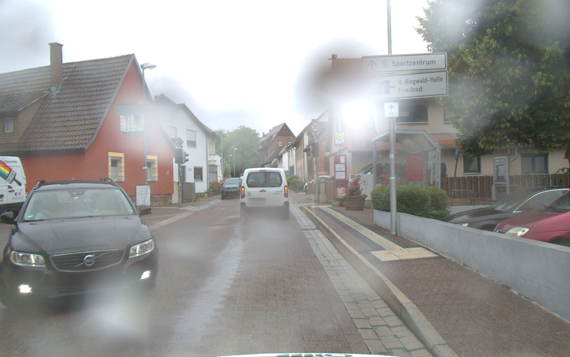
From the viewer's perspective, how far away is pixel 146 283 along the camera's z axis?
6204 mm

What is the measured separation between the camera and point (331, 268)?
798 centimetres

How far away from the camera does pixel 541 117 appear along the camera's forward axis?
13260 millimetres

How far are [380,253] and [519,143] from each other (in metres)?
9.89

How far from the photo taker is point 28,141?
24.4 meters

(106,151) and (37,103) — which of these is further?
(37,103)

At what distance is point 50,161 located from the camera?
76.9 ft

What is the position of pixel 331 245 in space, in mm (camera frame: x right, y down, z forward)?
(922, 1467, 10552)

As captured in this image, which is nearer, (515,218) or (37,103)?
(515,218)

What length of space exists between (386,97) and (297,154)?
6748cm

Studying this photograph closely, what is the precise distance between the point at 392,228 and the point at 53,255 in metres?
6.96

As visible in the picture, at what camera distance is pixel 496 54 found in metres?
13.5

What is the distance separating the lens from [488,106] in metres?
13.7

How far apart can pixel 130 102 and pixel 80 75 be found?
3400mm

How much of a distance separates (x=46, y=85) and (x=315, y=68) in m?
22.5

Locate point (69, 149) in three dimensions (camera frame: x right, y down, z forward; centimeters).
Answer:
(-1050, -120, 2279)

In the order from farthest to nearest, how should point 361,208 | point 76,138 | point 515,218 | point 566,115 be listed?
point 76,138 > point 361,208 > point 566,115 > point 515,218

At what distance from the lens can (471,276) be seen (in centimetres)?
599

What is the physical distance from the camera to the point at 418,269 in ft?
21.6

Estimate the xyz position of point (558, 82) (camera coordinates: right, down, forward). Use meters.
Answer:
(7.15, -2.35, 12.73)

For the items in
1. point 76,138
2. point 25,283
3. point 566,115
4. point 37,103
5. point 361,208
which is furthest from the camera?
point 37,103

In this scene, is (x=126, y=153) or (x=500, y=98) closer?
(x=500, y=98)

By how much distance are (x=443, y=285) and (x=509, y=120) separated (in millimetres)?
9928
